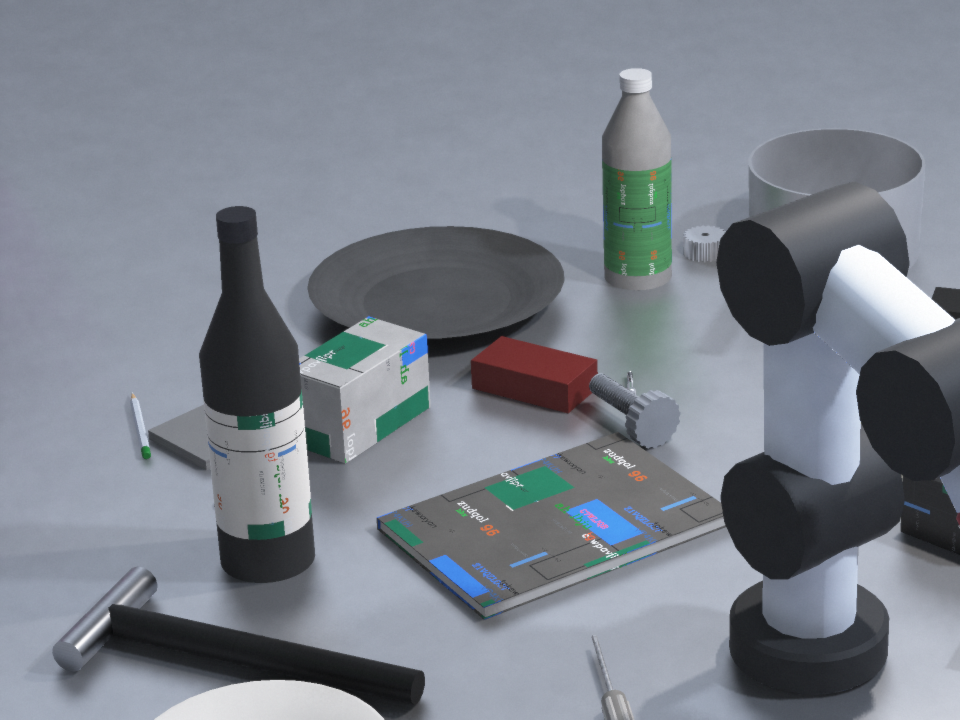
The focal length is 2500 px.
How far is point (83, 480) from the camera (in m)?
2.122
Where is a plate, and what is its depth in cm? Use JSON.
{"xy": [437, 280], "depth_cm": 243.0}
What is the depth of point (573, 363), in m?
2.211
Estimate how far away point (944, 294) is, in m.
2.265
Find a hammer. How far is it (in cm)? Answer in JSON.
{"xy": [224, 645], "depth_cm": 185.6}
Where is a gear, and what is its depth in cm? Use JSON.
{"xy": [702, 243], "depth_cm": 244.5}
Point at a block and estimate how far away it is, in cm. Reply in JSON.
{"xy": [533, 374], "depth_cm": 219.6}
